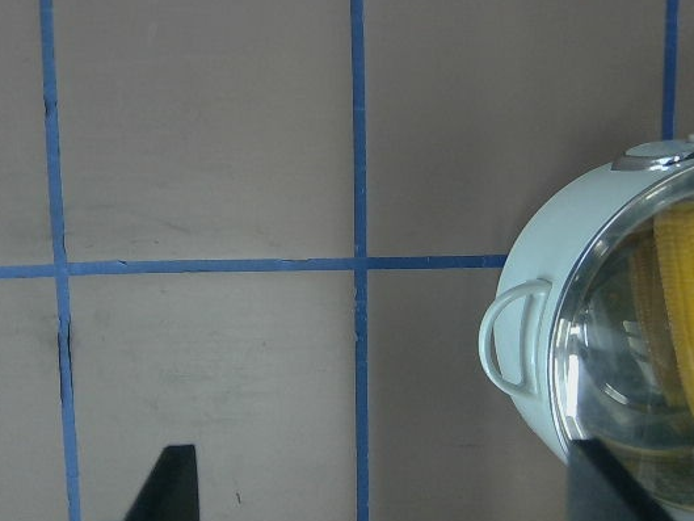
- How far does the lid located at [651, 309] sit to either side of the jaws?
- right: 0.223 metres
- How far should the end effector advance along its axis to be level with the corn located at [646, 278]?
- ~0.280 metres
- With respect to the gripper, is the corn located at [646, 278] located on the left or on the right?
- right
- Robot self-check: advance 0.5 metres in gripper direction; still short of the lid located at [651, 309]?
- no
